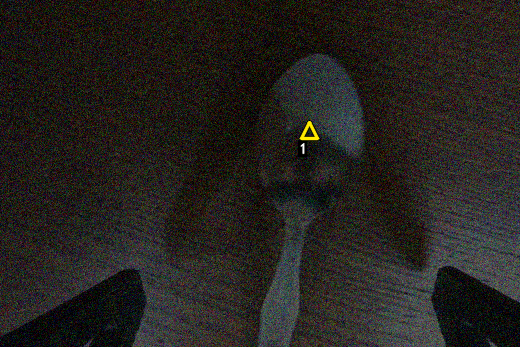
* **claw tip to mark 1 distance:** 0.048 m
